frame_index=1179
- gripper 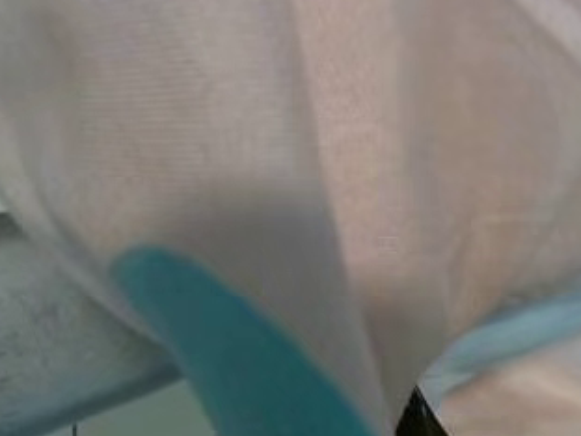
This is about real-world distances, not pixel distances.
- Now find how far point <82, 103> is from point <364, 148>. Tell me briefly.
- I get 0.028 meters.
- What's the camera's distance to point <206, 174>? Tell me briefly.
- Approximately 0.066 meters.
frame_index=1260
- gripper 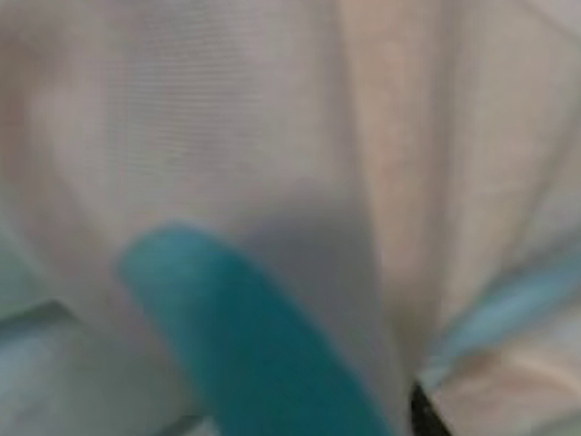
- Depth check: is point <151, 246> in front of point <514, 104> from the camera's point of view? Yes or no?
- yes
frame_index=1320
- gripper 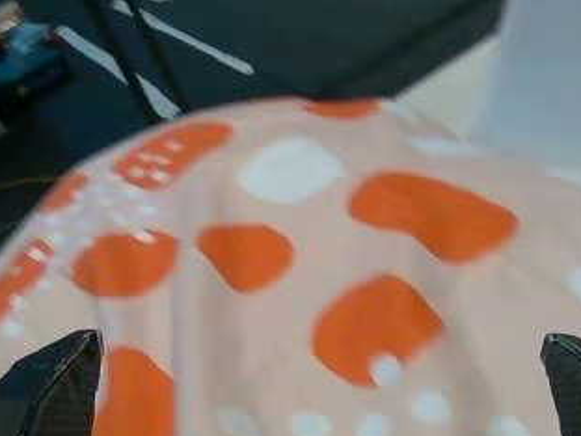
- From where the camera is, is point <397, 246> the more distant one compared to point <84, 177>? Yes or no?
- no
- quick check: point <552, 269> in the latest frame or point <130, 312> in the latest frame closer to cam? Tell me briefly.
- Point <552, 269> in the latest frame, I think.
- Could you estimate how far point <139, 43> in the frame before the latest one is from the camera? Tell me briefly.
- 0.067 meters or so.
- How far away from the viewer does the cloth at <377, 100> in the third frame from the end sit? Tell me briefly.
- Depth: 0.078 meters.
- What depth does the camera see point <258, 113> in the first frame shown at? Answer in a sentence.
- Point <258, 113> in the first frame shown sits about 0.067 meters away.
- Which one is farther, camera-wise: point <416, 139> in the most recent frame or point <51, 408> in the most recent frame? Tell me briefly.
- point <416, 139> in the most recent frame
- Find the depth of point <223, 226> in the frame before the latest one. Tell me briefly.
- Estimated at 0.068 meters.
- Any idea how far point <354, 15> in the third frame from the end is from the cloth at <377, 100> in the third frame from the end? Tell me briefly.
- I get 0.009 meters.
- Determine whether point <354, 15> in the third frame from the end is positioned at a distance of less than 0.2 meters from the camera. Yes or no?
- yes
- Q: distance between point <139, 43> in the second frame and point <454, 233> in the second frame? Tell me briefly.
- The distance is about 0.038 meters.
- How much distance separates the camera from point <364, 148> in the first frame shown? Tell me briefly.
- 0.076 meters from the camera.
